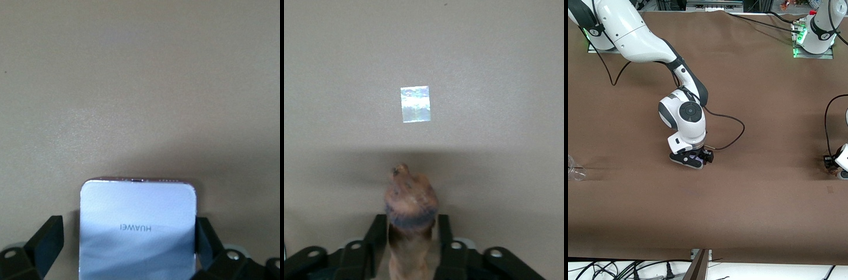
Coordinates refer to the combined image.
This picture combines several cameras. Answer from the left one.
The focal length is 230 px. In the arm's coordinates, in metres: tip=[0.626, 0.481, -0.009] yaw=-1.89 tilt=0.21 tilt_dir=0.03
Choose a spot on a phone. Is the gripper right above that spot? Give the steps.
Phone: at (137, 231)
Where the gripper would land: (131, 223)
Offset right in the image ≈ 0.006 m
Offset up in the image ≈ 0.001 m
Image right, in the arm's axes = (cos(yaw), sin(yaw)) = (cos(-1.89), sin(-1.89)) = (-0.314, -0.949)
Image up, in the arm's axes = (-sin(yaw), cos(yaw)) = (0.949, -0.314)
Move = offset right × image right + offset up × image up = 0.006 × (-0.314, -0.949) + 0.001 × (0.949, -0.314) = (-0.001, -0.006) m
Target = tip + move = (0.626, 0.481) + (-0.001, -0.006) = (0.625, 0.475) m
Distance to move = √((-0.001)² + (-0.006)²) = 0.006 m
Lined up (within 0.02 m)? 0.006 < 0.02, so yes
